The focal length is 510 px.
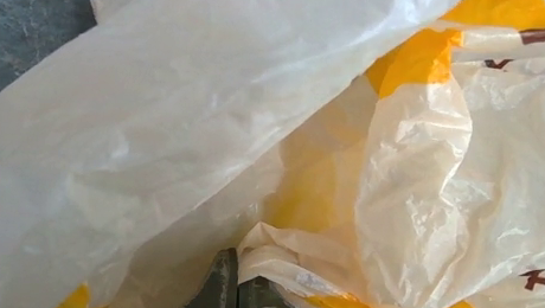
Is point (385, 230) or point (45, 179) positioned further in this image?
point (385, 230)

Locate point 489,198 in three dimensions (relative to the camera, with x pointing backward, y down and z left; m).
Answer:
(-0.121, 0.011, -0.051)

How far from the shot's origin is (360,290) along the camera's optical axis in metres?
0.120

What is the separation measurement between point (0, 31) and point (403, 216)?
0.123 m

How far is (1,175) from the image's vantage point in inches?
3.63

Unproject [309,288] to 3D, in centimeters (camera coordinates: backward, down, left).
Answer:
(-12.2, 3.2, -0.9)

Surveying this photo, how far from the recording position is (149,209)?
9.9 centimetres

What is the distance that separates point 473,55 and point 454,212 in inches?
1.61

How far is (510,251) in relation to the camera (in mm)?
119

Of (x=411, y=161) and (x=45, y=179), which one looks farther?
(x=411, y=161)

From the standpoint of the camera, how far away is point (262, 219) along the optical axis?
5.01 inches

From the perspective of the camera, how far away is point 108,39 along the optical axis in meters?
0.108

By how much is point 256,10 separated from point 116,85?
0.106 ft

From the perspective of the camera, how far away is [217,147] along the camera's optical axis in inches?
4.09

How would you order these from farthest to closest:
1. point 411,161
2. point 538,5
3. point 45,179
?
point 538,5, point 411,161, point 45,179

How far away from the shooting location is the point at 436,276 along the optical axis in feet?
0.377

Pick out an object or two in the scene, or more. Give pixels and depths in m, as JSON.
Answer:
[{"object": "bag", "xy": [233, 68], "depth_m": 0.105}]

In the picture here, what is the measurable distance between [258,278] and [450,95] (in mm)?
60
